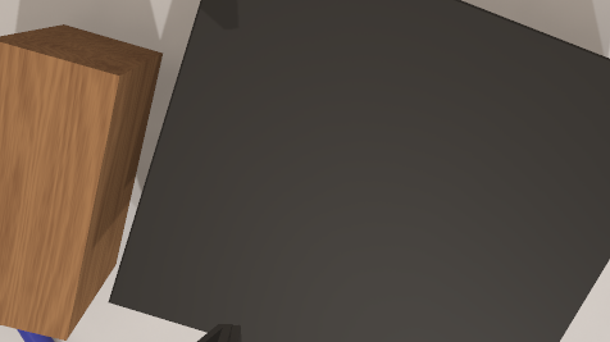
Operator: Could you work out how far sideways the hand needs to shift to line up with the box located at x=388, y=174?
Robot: left 0.3 centimeters
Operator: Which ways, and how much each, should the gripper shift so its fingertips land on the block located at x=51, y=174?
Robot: left 12.2 centimeters, up 0.0 centimeters, forward 7.8 centimeters
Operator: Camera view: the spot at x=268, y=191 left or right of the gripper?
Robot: left
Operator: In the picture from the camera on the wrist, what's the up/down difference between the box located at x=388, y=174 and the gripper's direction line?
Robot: up 0.2 centimeters
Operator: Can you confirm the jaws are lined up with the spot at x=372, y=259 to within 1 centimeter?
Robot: no
